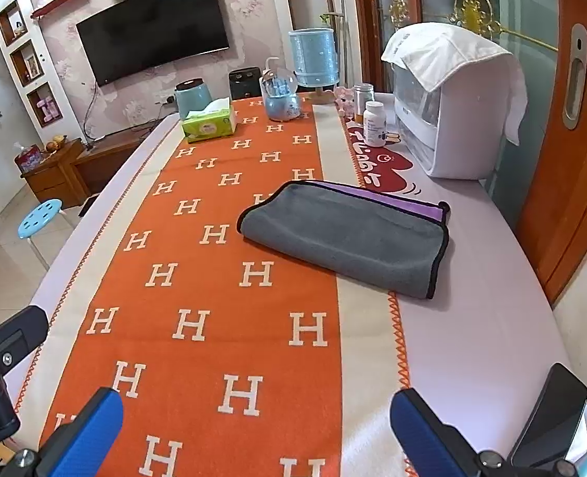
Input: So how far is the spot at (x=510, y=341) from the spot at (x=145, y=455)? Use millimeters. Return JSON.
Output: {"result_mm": 454}
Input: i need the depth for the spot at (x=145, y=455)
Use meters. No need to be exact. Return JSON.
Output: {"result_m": 0.25}
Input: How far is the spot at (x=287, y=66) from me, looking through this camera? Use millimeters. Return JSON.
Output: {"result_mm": 2056}
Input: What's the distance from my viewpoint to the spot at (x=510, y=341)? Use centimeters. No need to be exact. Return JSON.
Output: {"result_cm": 32}
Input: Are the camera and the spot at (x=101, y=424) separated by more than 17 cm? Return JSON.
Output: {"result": false}
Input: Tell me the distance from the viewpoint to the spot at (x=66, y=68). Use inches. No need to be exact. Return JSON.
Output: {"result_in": 74}
